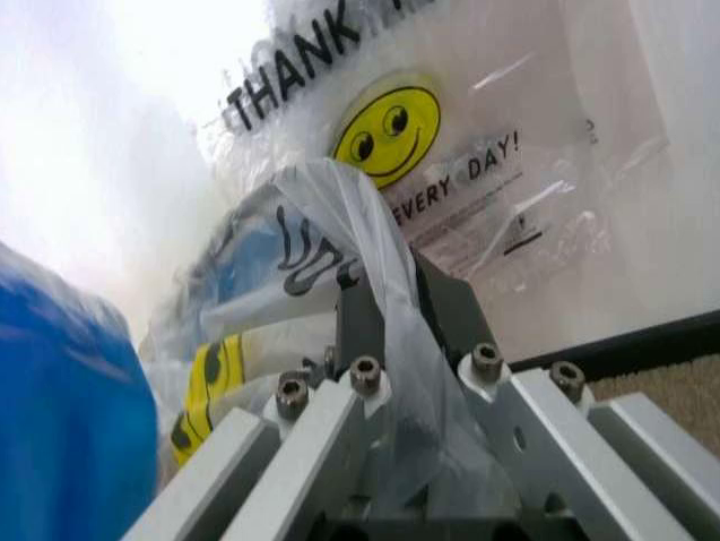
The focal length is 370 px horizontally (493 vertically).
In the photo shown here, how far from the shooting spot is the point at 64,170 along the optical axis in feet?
1.69

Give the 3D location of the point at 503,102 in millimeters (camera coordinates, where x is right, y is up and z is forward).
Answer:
(124, 109, 317)

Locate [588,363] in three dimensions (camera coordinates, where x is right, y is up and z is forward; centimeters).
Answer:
(29.2, -9.0, 46.7)

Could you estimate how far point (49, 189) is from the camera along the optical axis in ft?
1.78

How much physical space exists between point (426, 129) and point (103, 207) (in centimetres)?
48.6

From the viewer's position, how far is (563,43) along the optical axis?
282 mm

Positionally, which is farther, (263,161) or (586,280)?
(586,280)

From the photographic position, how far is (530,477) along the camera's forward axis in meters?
0.08

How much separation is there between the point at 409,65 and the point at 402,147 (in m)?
0.05

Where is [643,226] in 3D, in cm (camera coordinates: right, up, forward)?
(29.0, 3.3, 37.3)

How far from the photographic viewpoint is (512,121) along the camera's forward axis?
1.061ft

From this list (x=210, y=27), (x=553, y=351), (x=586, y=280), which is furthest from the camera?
(x=553, y=351)

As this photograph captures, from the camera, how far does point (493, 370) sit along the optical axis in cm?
9.0

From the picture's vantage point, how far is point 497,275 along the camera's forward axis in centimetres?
37.2

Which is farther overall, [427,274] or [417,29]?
[417,29]

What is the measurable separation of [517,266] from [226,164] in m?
0.30

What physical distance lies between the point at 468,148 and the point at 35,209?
0.66m

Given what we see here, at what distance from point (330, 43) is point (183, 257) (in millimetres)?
356

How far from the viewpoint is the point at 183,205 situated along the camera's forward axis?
0.50 metres

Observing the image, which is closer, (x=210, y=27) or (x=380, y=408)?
(x=380, y=408)

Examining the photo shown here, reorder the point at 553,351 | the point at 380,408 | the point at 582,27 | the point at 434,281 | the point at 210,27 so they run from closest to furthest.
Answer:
1. the point at 380,408
2. the point at 434,281
3. the point at 582,27
4. the point at 210,27
5. the point at 553,351

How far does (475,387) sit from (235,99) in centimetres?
32.0

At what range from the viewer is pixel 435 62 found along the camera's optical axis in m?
0.32
